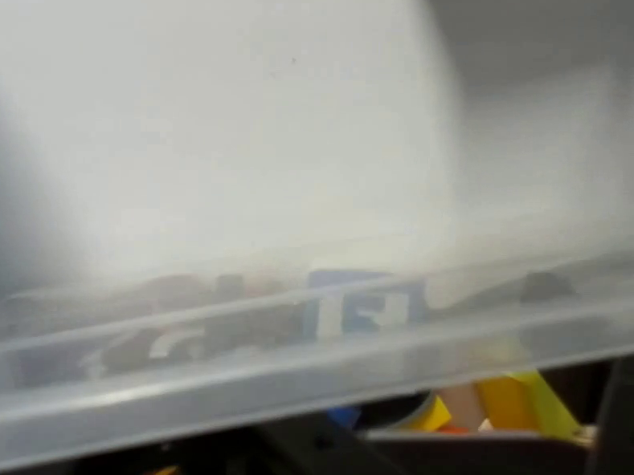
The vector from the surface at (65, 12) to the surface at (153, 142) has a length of 0.04 meters.
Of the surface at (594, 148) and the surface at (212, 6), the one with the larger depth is the surface at (594, 148).
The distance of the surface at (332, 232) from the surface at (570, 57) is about 0.09 meters.
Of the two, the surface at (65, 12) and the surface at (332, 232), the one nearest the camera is the surface at (65, 12).
